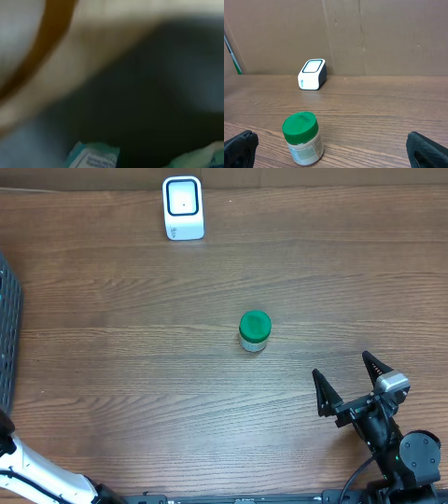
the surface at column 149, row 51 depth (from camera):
9 cm
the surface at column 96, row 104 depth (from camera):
9 cm
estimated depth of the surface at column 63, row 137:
10 cm
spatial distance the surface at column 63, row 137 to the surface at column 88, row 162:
2 cm
